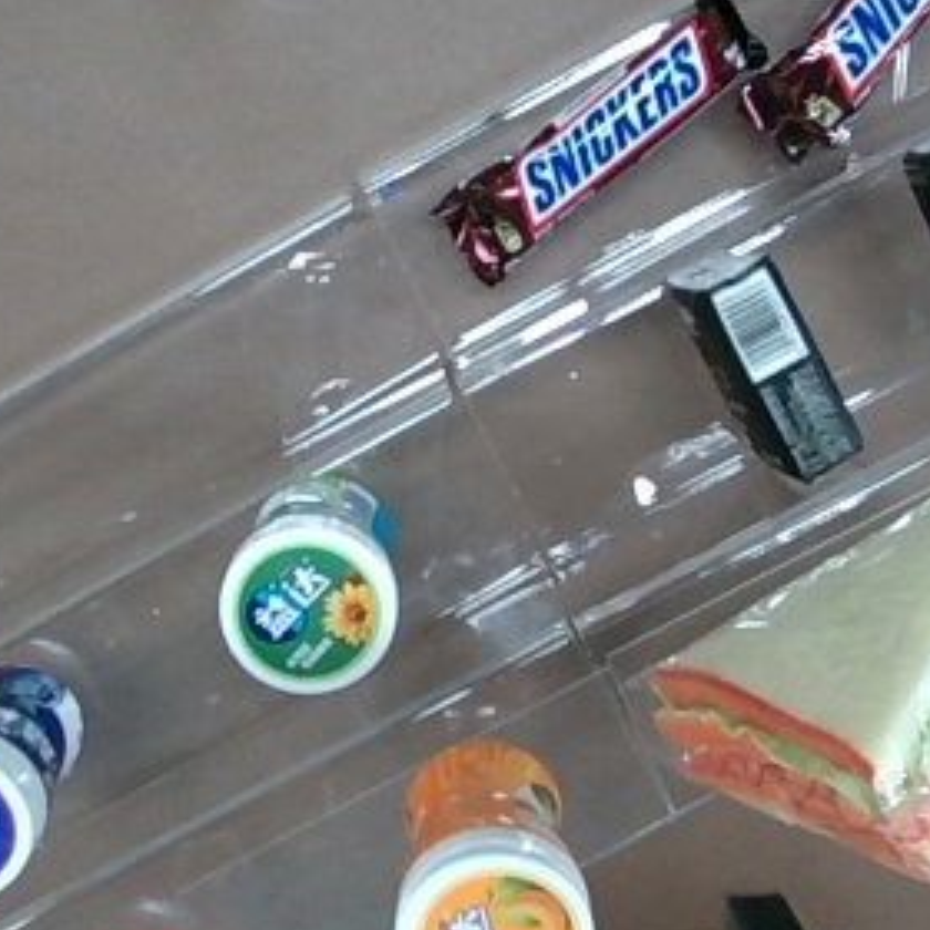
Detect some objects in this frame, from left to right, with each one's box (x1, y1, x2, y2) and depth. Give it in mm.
small white bottle: [219, 475, 399, 694], 396 mm
black box: [668, 256, 864, 482], 408 mm

